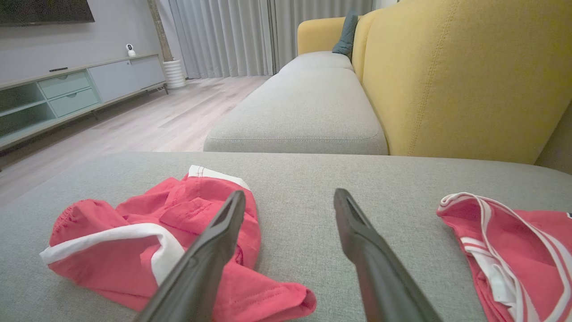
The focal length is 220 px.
(1) what depth is the spot at pixel (49,48) at
Give it in m.
Solution: 1.88 m
(2) Which of these is closer to the viewer: the low cabinet seen at (67,84) or the spot at pixel (230,38)?
Solution: The low cabinet seen at (67,84)
(3) Is the spot at pixel (119,29) at less than 5 m from the camera? (Y/N)
Solution: Y
